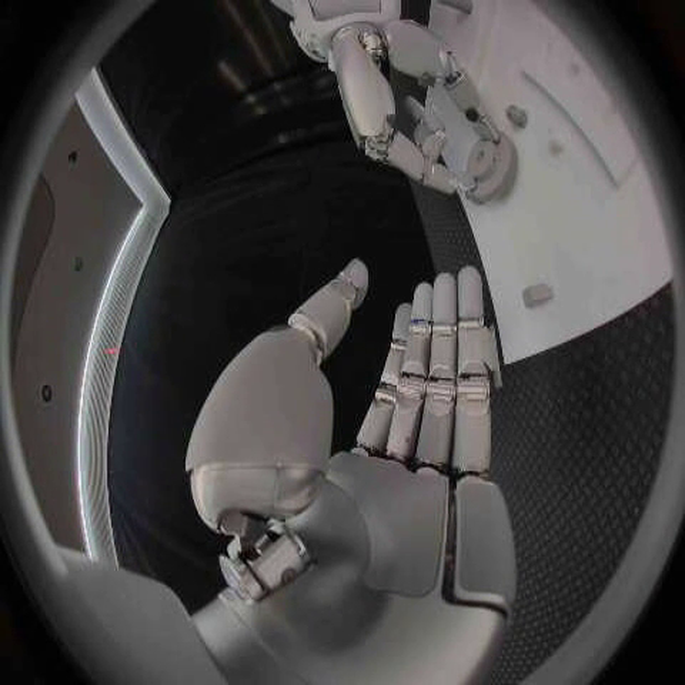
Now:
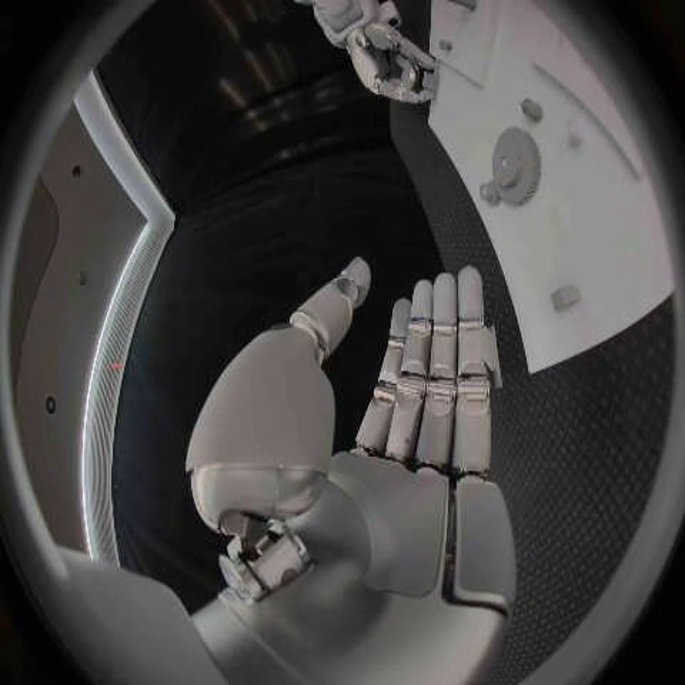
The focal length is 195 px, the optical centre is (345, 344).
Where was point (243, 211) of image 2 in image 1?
[239, 196]
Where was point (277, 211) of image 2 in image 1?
[274, 197]
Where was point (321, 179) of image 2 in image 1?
[319, 166]
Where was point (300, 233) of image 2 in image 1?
[296, 220]
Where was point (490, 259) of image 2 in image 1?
[473, 255]
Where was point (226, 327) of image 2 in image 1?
[221, 311]
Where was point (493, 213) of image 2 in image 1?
[477, 211]
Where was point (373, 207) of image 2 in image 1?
[369, 197]
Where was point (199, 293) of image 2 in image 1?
[194, 277]
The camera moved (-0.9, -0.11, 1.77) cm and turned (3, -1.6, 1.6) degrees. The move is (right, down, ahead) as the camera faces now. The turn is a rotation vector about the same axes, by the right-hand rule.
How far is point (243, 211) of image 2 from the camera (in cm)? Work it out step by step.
In image 1: (239, 196)
Lens distortion: too large to triangulate
Estimated depth: about 100.6 cm
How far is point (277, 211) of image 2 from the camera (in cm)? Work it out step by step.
In image 1: (274, 197)
Lens distortion: too large to triangulate
Estimated depth: about 95.2 cm
